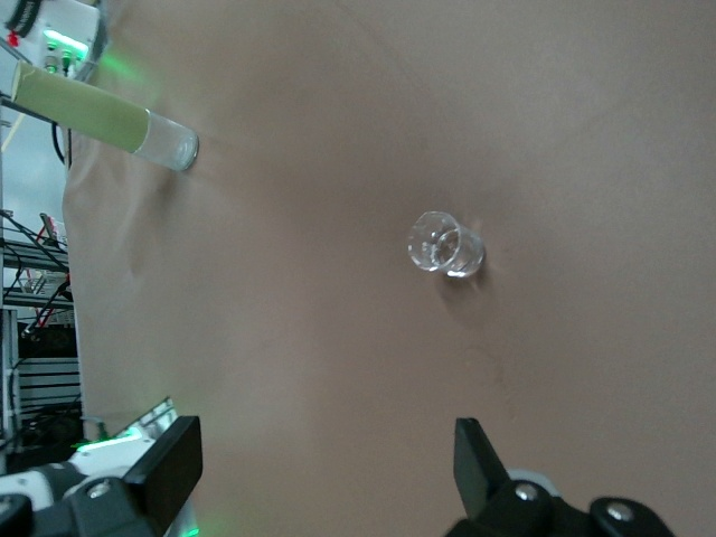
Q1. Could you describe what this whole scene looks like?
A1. A wide brownish surface fills most of the view, with a small clear glass near the middle and a clear-ended cylinder wrapped in pale green at the upper left. Black gripper fingers reach in from the bottom edge. Along the left side there are cables, metal framing and robot-like equipment with glowing green lights.

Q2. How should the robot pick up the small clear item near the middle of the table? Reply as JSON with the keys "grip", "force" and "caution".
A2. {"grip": "close the fingers around the outer sides", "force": "gentle", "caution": "it looks like glass, so it could break or slip if squeezed or knocked"}

Q3. Checking: how far is the cup at pixel (446, 245) from my camera right now in mm?
A3. It's about 411 millimeters away.

Q4. Let me know the depth of the spot at (681, 430). Give it in mm.
A4. 288 millimeters from the camera.

Q5. Camera-to-spot at (557, 87) range in mm?
A5. Roughly 373 millimeters.

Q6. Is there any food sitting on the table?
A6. No, there isn't any.

